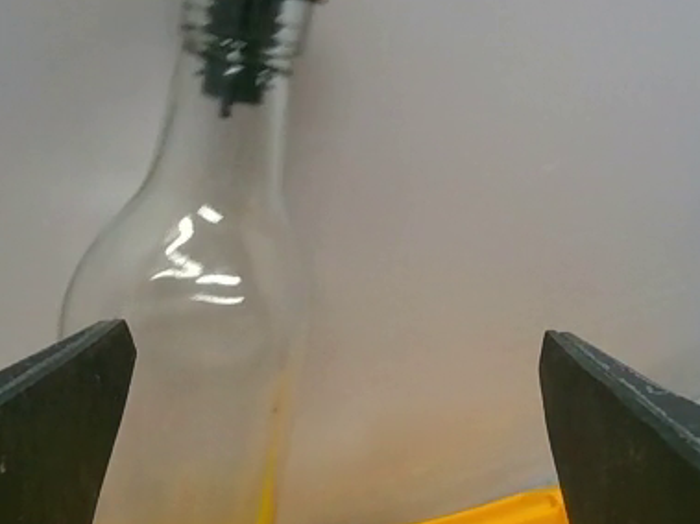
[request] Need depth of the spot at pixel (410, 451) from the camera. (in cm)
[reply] ~31.4 centimetres.
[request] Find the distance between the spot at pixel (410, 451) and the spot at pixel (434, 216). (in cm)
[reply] ~11.9 centimetres.
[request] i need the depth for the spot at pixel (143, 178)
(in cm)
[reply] ~18.3 centimetres.
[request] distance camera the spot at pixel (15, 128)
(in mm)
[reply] ~160 millimetres.
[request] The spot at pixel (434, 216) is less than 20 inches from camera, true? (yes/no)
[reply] Yes.
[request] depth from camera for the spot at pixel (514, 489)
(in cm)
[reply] ~37.7 centimetres.
